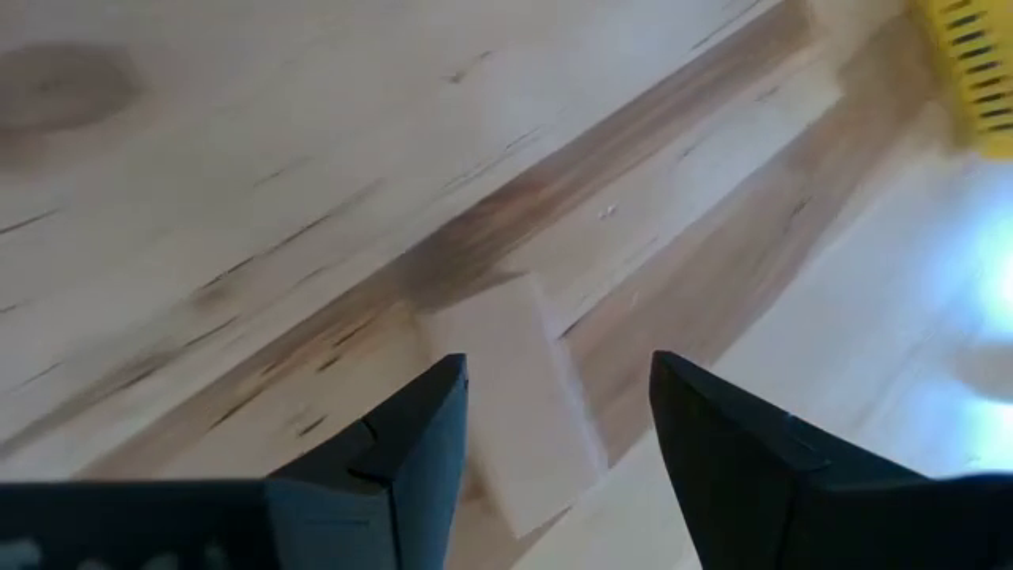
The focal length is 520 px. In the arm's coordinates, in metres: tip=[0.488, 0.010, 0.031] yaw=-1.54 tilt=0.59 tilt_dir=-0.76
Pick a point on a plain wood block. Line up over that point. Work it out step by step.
Plain wood block: pixel (515, 395)
Going straight down, the gripper lands at: (499, 358)
Error right in the picture ≈ 0.005 m
Error up in the picture ≈ -0.010 m
Picture right, in the arm's axes = (cos(yaw), sin(yaw)) = (cos(-1.54), sin(-1.54)) = (0.031, -1.000)
Picture up, in the arm's axes = (-sin(yaw), cos(yaw)) = (1.000, 0.031)
Move = error right · picture right + error up · picture up = 0.005 · (0.031, -1.000) + (-0.010) · (1.000, 0.031) = (-0.010, -0.005) m
Target = tip + move = (0.488, 0.010) + (-0.010, -0.005) = (0.478, 0.005) m
Length of the move = √((-0.010)² + (-0.005)²) = 0.011 m
Lined up already (within 0.02 m)? 0.011 < 0.02, so yes
